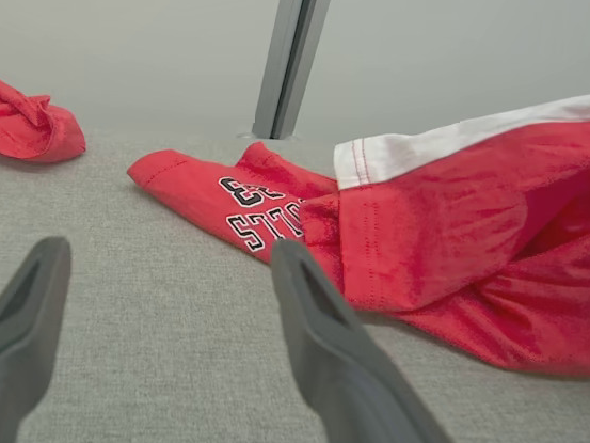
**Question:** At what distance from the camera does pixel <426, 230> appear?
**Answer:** Its depth is about 27.7 cm.

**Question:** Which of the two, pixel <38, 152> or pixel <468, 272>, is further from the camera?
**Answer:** Probably pixel <38, 152>.

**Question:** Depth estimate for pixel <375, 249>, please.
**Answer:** Roughly 28.0 cm.

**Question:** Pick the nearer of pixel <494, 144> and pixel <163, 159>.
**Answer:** Pretty sure it's pixel <494, 144>.

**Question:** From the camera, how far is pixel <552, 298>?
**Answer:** 27.0 cm from the camera.

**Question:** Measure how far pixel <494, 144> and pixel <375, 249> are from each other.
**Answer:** That's roughly 7.4 cm.

